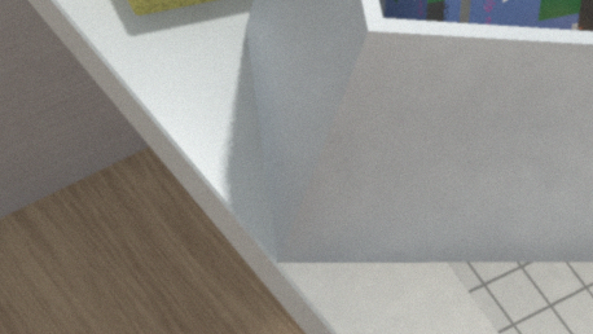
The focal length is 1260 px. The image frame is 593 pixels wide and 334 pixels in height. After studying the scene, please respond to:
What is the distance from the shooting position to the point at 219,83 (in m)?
0.88

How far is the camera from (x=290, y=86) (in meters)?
0.78

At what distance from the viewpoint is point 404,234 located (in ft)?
2.60

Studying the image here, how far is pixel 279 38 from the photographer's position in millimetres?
813

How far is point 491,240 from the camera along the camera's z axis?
81.2 centimetres

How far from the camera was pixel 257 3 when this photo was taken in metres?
0.88
